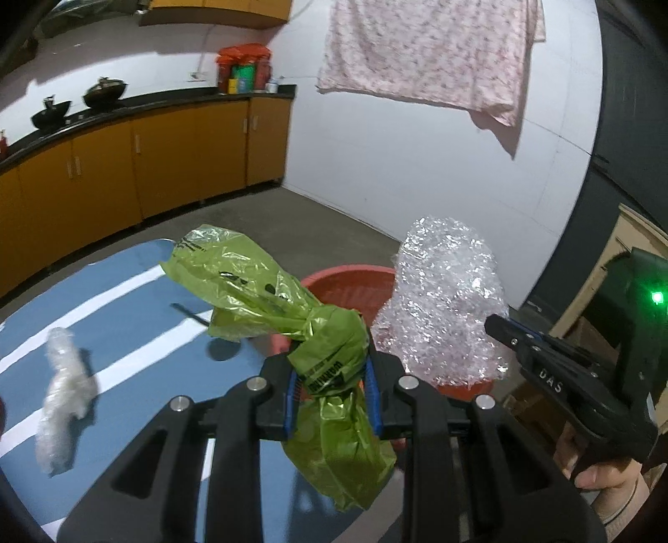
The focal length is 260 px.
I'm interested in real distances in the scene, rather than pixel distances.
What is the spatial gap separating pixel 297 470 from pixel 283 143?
201.1 centimetres

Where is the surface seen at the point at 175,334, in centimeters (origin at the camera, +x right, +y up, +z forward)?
(-17.4, -6.6, 23.9)

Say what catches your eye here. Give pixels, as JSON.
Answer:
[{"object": "pink floral cloth", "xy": [430, 50]}]

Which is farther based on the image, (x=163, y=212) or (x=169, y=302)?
(x=163, y=212)

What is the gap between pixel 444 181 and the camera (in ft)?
3.898

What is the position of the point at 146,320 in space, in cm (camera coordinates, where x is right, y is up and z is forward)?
(-22.3, -5.4, 24.4)

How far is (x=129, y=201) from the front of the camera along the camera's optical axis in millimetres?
1097

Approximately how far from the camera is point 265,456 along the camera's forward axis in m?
0.163

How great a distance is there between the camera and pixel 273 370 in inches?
3.35

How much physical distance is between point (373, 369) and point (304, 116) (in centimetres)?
191.0

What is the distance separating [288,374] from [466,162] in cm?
133.1

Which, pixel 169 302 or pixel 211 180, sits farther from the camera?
pixel 211 180

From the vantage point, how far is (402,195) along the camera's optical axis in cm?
139.0

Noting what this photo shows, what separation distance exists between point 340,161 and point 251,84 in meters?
0.973

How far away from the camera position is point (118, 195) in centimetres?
102.0

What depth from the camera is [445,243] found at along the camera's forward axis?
230mm

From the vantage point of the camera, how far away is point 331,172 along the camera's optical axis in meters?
1.653

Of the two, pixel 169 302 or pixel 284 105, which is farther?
pixel 284 105
